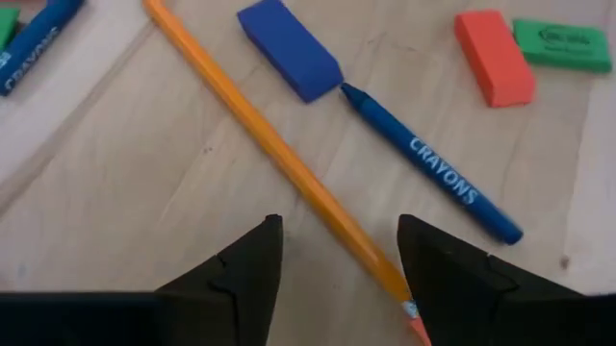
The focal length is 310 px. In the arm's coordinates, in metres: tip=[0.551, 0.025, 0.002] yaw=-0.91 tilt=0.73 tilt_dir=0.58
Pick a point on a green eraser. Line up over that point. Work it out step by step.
Green eraser: pixel (561, 43)
Where the gripper would land: (338, 228)
Error right in the picture ≈ 0.109 m
Error up in the picture ≈ 0.089 m
Picture right, in the arm's axes = (cos(yaw), sin(yaw)) = (cos(-0.91), sin(-0.91)) = (0.614, -0.790)
Picture up, in the arm's axes = (-sin(yaw), cos(yaw)) = (0.790, 0.614)
Move = error right × picture right + error up × picture up = 0.109 × (0.614, -0.790) + 0.089 × (0.790, 0.614) = (0.137, -0.031) m
Target = tip + move = (0.551, 0.025) + (0.137, -0.031) = (0.688, -0.006) m
Length of the move = √(0.137² + (-0.031)²) = 0.140 m
Lined up before the move (within 0.02 m)? 0.140 ≥ 0.02, so no
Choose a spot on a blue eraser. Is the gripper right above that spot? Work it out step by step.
Blue eraser: pixel (288, 48)
Where the gripper would land: (338, 228)
Error right in the picture ≈ -0.021 m
Error up in the picture ≈ 0.074 m
Picture right, in the arm's axes = (cos(yaw), sin(yaw)) = (cos(-0.91), sin(-0.91)) = (0.614, -0.790)
Picture up, in the arm's axes = (-sin(yaw), cos(yaw)) = (0.790, 0.614)
Move = error right × picture right + error up × picture up = -0.021 × (0.614, -0.790) + 0.074 × (0.790, 0.614) = (0.046, 0.062) m
Target = tip + move = (0.551, 0.025) + (0.046, 0.062) = (0.597, 0.087) m
Length of the move = √(0.046² + 0.062²) = 0.077 m
Lined up (within 0.02 m)? 0.077 ≥ 0.02, so no
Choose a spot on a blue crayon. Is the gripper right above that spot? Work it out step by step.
Blue crayon: pixel (434, 178)
Where the gripper would land: (338, 228)
Error right in the picture ≈ 0.037 m
Error up in the picture ≈ 0.020 m
Picture right, in the arm's axes = (cos(yaw), sin(yaw)) = (cos(-0.91), sin(-0.91)) = (0.614, -0.790)
Picture up, in the arm's axes = (-sin(yaw), cos(yaw)) = (0.790, 0.614)
Move = error right × picture right + error up × picture up = 0.037 × (0.614, -0.790) + 0.020 × (0.790, 0.614) = (0.039, -0.017) m
Target = tip + move = (0.551, 0.025) + (0.039, -0.017) = (0.590, 0.008) m
Length of the move = √(0.039² + (-0.017)²) = 0.043 m
Lined up (within 0.02 m)? 0.043 ≥ 0.02, so no
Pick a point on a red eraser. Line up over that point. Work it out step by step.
Red eraser: pixel (494, 56)
Where the gripper would land: (338, 228)
Error right in the picture ≈ 0.073 m
Error up in the picture ≈ 0.079 m
Picture right, in the arm's axes = (cos(yaw), sin(yaw)) = (cos(-0.91), sin(-0.91)) = (0.614, -0.790)
Picture up, in the arm's axes = (-sin(yaw), cos(yaw)) = (0.790, 0.614)
Move = error right × picture right + error up × picture up = 0.073 × (0.614, -0.790) + 0.079 × (0.790, 0.614) = (0.107, -0.009) m
Target = tip + move = (0.551, 0.025) + (0.107, -0.009) = (0.658, 0.016) m
Length of the move = √(0.107² + (-0.009)²) = 0.107 m
Lined up before the move (within 0.02 m)? 0.107 ≥ 0.02, so no
